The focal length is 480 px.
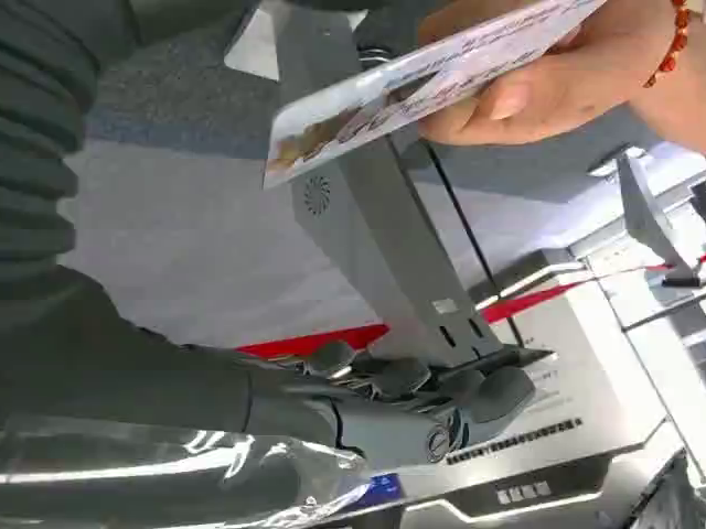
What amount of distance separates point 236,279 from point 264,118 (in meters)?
1.335

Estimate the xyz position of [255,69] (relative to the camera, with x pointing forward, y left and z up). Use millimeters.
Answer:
(1358, 269, 543)

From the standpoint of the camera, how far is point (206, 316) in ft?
10.169

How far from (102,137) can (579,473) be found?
4615 mm

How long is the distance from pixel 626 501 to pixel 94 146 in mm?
4724

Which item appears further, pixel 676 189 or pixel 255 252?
pixel 676 189

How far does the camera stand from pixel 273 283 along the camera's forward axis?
3001 mm

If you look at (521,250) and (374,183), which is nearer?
(374,183)

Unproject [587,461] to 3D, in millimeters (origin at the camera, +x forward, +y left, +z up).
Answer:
(4210, -2163, -1821)

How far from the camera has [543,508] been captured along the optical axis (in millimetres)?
4491

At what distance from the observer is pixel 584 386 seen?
4.253m

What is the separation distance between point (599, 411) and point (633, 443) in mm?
369

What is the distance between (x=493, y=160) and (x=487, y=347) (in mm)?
1734

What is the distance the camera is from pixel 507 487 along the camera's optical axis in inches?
188.32

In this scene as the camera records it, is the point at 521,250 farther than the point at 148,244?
Yes

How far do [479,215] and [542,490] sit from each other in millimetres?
3050

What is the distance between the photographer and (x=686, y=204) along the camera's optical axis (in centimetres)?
407.1

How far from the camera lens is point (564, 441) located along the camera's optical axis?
4.349m

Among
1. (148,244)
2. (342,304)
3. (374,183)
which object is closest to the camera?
(374,183)

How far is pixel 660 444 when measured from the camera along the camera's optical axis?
4.029 m

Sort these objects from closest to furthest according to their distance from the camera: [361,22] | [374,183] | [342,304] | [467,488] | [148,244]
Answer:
[374,183] < [361,22] < [148,244] < [342,304] < [467,488]

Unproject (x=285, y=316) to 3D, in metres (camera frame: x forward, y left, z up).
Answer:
(3.730, 0.512, -0.403)

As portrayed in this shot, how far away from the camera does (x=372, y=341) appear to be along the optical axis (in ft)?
3.271
